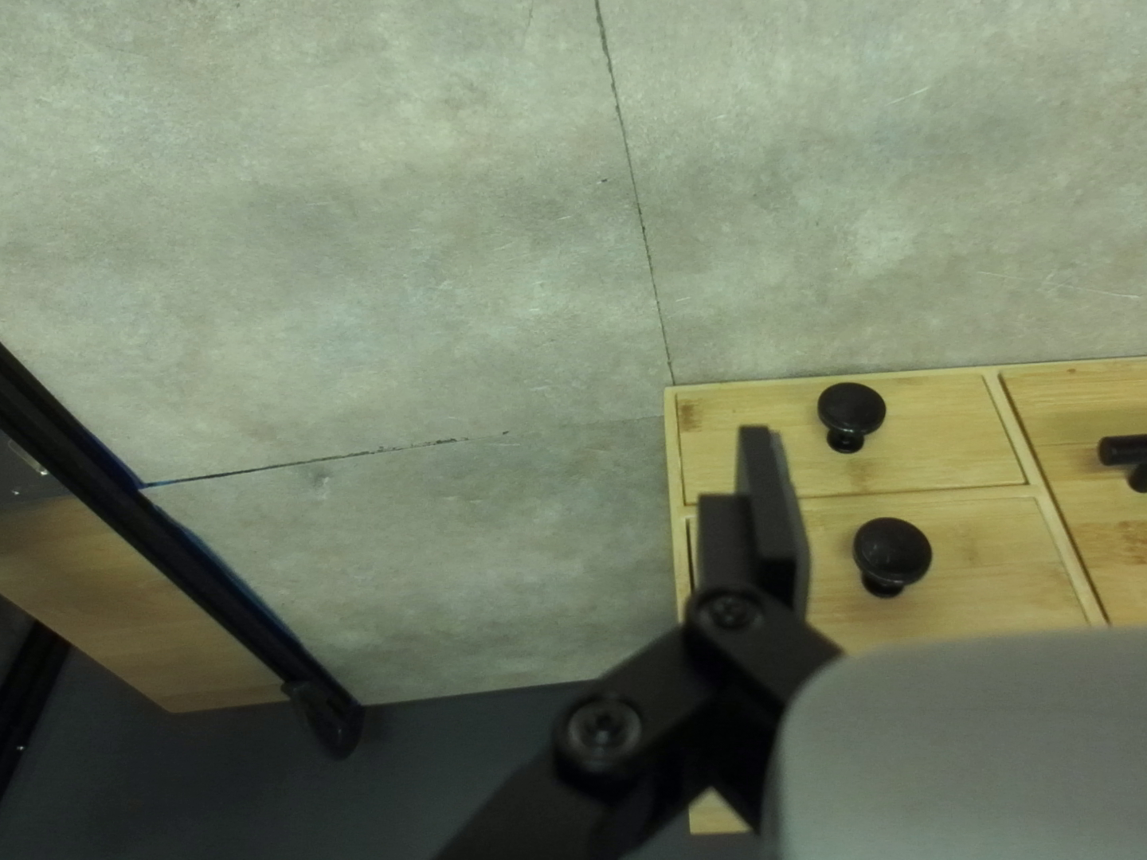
[request] how wide would u say the round black knob near x=891, y=548 is
Roughly is fine.
[reply] 3 cm
